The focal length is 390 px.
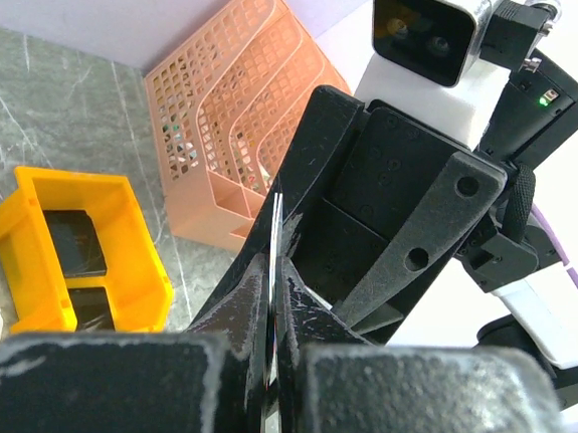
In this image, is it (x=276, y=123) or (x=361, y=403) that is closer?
(x=361, y=403)

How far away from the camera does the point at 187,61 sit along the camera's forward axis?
0.64 meters

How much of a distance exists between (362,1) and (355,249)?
824 millimetres

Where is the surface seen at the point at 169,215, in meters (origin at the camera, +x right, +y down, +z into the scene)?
(-0.176, -0.001, 0.574)

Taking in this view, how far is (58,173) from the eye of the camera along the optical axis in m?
0.35

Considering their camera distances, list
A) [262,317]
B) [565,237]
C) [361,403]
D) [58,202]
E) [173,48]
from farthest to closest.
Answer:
[565,237]
[173,48]
[58,202]
[262,317]
[361,403]

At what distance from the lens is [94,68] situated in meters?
0.59

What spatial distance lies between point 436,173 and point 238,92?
1.874 feet

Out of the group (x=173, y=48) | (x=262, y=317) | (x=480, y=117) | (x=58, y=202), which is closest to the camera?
(x=262, y=317)

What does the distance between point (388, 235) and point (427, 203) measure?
0.03 metres

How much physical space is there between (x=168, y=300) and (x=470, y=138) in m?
0.33

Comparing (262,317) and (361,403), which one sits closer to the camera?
(361,403)

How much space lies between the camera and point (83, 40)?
0.57 metres

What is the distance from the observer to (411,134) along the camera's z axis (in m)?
0.17

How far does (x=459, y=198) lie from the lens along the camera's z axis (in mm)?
149

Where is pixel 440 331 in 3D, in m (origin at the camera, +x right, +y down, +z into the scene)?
(0.332, 0.251, 0.868)

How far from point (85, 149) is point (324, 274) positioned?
16.85 inches

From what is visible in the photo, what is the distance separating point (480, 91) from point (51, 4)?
54.9 cm

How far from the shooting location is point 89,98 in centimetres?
55.0

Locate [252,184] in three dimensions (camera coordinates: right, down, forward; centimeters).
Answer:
(-6.6, -5.8, 71.5)

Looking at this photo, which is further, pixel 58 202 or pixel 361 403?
pixel 58 202

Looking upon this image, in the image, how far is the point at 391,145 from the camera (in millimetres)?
169

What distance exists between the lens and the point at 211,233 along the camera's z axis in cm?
59.7
